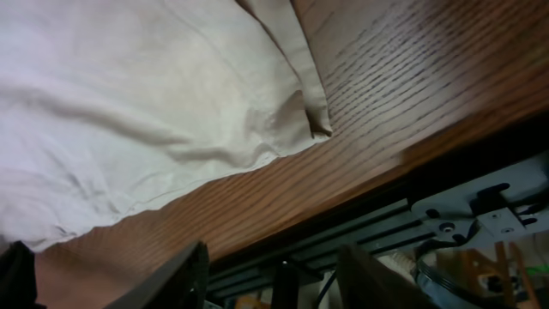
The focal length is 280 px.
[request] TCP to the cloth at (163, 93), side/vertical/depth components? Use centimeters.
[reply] 7.1 centimetres left, 3.2 centimetres up, 10.6 centimetres forward.
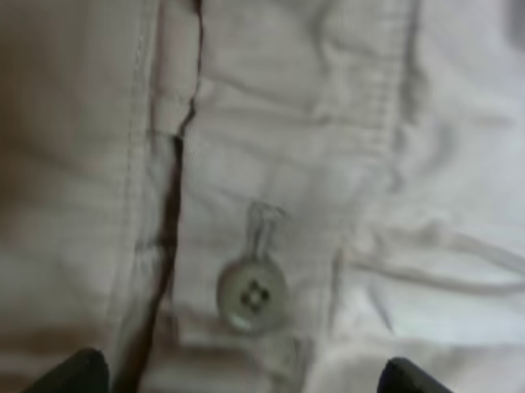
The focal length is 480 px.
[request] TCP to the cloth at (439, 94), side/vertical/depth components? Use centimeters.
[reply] 5.2 centimetres right, 4.4 centimetres up, 5.5 centimetres forward.
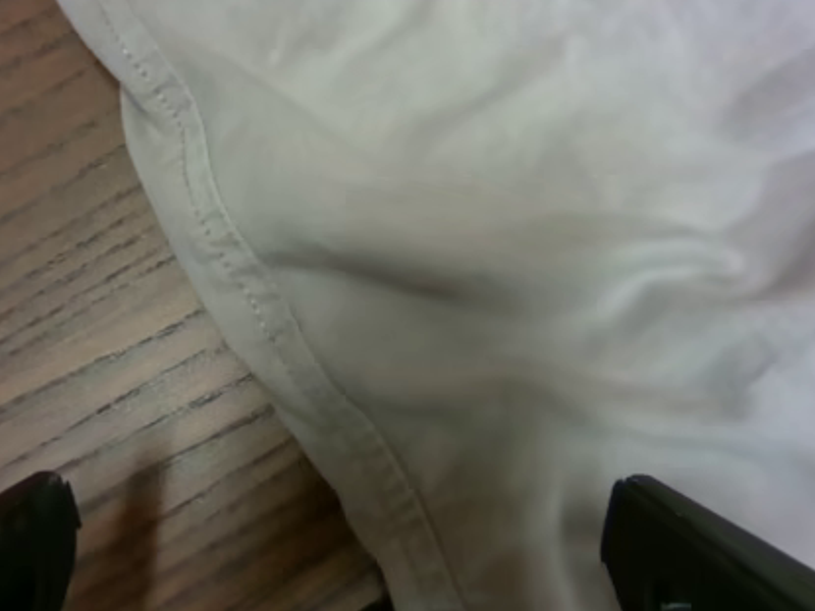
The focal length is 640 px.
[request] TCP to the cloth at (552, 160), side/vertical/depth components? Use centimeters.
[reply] 4.6 centimetres right, 3.6 centimetres up, 6.5 centimetres forward.
